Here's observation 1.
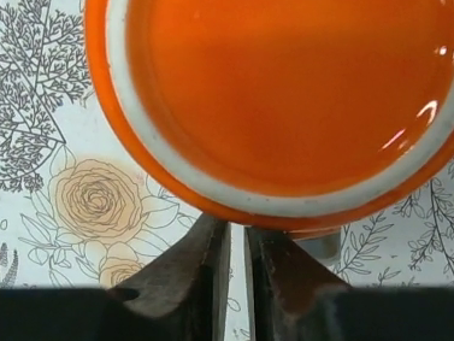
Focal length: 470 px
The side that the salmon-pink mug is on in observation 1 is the right.
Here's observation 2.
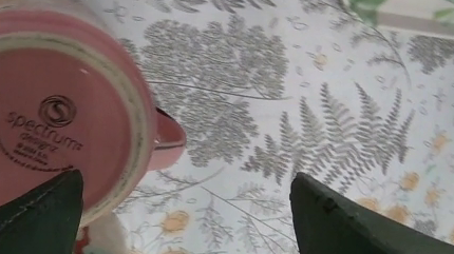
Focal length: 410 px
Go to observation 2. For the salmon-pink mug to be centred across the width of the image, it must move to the right.
